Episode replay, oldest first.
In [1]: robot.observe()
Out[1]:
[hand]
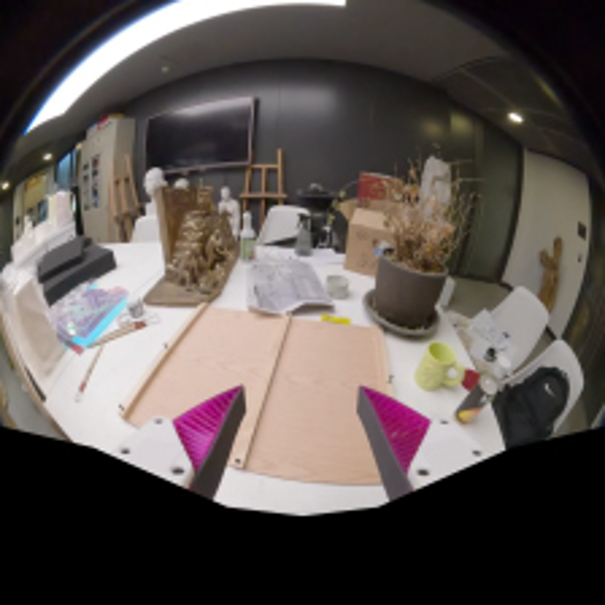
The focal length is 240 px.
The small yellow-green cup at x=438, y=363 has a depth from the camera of 0.44 meters.
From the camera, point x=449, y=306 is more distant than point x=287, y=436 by 1.90 meters.
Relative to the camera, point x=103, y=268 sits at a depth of 0.87 meters.
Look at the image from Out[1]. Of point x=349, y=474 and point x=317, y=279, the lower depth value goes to point x=349, y=474.
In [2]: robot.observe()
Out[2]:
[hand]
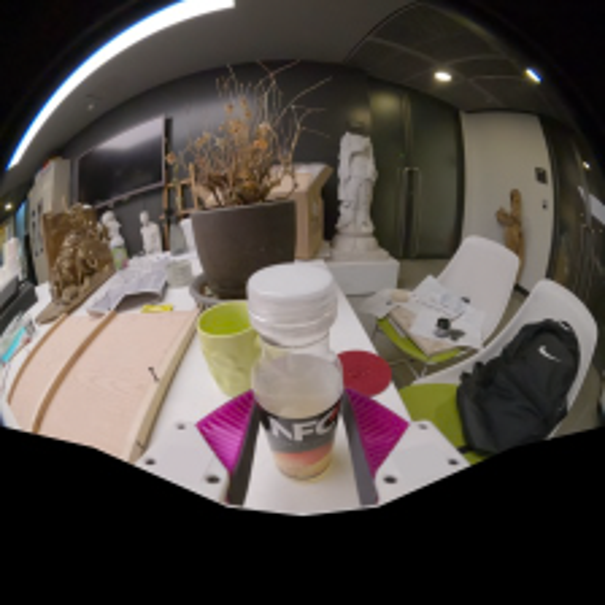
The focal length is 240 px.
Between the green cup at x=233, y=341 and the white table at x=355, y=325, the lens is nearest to the green cup.
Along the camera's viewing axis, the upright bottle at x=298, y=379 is 0.10 meters out.
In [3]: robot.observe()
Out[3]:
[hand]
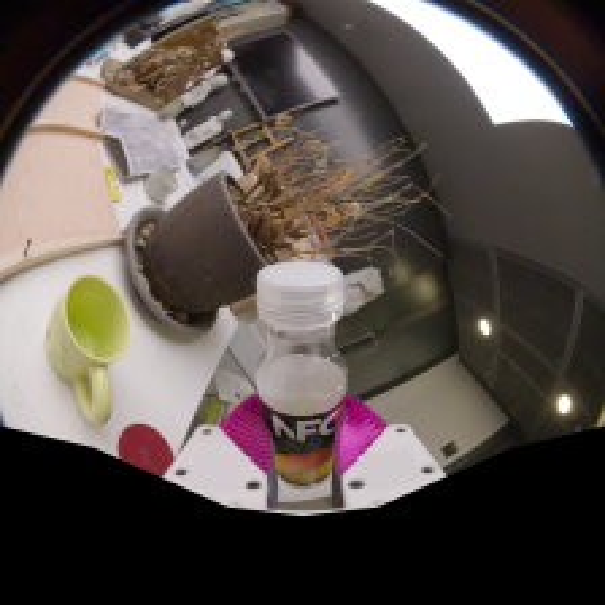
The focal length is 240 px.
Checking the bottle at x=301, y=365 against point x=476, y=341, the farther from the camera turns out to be point x=476, y=341.
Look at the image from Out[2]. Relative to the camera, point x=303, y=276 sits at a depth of 0.10 meters.
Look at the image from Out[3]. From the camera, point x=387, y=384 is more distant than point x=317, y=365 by 3.37 meters.
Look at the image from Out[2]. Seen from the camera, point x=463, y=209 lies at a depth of 2.83 meters.
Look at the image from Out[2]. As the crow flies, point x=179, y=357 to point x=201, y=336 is 0.13 meters.
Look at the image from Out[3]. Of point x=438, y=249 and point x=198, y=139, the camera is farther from point x=438, y=249.
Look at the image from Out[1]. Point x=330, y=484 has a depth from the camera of 0.31 meters.
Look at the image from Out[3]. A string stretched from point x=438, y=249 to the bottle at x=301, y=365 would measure 3.11 meters.
